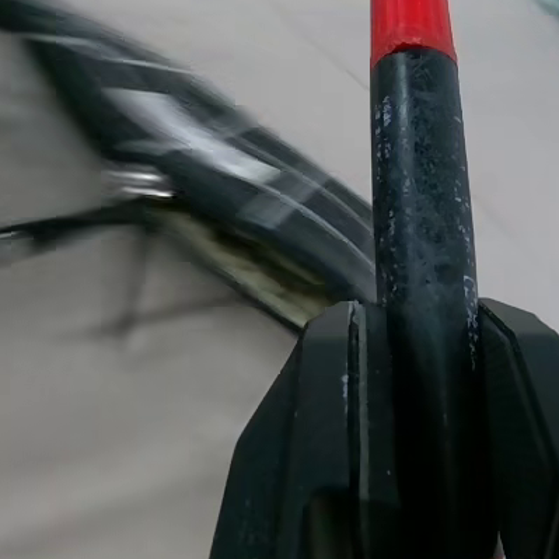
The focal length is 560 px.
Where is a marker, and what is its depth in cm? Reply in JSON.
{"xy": [421, 181], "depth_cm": 9.6}
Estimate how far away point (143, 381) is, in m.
0.187
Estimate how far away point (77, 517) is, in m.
0.156
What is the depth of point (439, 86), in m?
0.105
